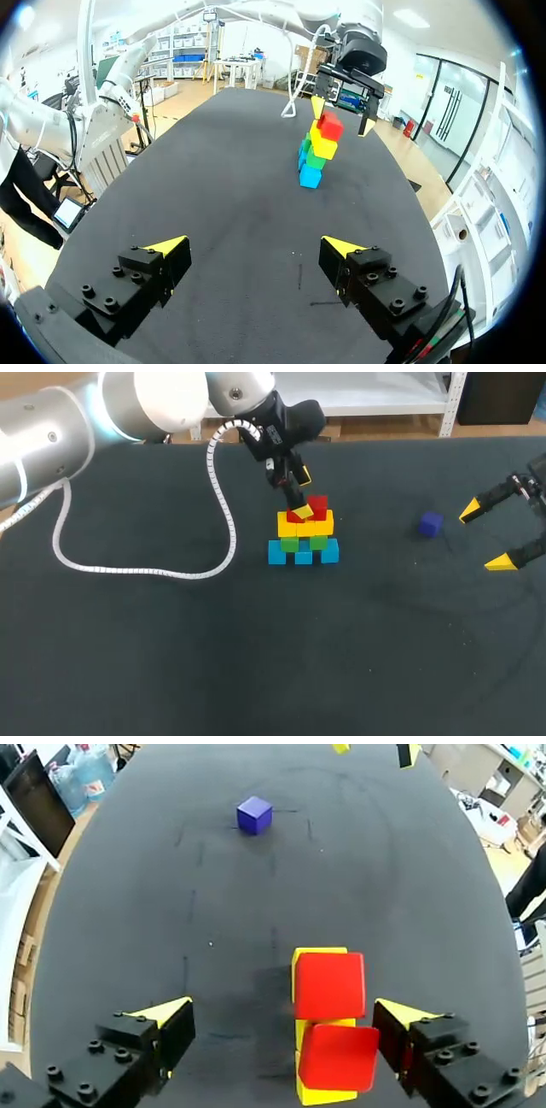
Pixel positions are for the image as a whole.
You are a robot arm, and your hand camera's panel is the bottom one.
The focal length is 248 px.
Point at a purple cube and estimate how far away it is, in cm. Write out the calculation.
Pixel: (255, 813)
Endpoints: (236, 816), (272, 816)
Size in the image = 272 - 236 = 36 px
Physical size ≈ 4.2 cm
Depth = focal length · physical size / size in the image = 248 · 4.2 / 36 = 28.9 cm
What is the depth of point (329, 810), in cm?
32.5
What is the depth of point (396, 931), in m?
0.252
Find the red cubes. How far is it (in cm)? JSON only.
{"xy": [329, 984], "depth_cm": 10.5}
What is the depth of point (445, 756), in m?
1.313
